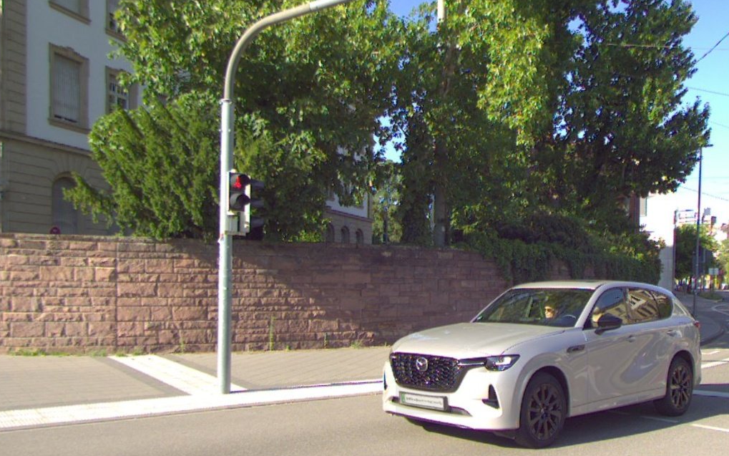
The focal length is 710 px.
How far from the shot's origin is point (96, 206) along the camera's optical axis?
14.7 meters

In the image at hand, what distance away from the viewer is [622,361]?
25.3ft

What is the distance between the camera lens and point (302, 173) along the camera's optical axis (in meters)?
15.4

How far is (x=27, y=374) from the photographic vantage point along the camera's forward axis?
1138 cm

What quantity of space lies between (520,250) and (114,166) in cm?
1030

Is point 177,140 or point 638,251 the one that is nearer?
point 177,140

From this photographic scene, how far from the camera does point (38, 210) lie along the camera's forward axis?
27519 mm

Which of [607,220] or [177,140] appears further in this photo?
[607,220]

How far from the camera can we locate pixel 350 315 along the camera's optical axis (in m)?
16.4

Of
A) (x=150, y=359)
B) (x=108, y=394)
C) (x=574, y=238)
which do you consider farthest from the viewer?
(x=574, y=238)

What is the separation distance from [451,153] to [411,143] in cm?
153

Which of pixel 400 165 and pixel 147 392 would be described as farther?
pixel 400 165

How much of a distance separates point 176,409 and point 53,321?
21.1 feet

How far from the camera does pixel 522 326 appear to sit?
24.0 ft

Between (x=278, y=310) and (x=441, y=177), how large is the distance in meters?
5.44

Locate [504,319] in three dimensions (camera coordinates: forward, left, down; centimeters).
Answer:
(795, -160, 100)

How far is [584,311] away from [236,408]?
4537 mm

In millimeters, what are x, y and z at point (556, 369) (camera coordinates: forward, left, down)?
(7072, -1968, 1383)

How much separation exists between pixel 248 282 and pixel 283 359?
2308mm

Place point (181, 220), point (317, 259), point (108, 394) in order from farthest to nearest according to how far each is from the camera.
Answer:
point (317, 259) → point (181, 220) → point (108, 394)

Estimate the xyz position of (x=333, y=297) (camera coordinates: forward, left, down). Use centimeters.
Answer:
(1617, 68, 153)

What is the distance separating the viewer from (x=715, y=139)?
116 ft

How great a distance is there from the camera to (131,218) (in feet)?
48.7
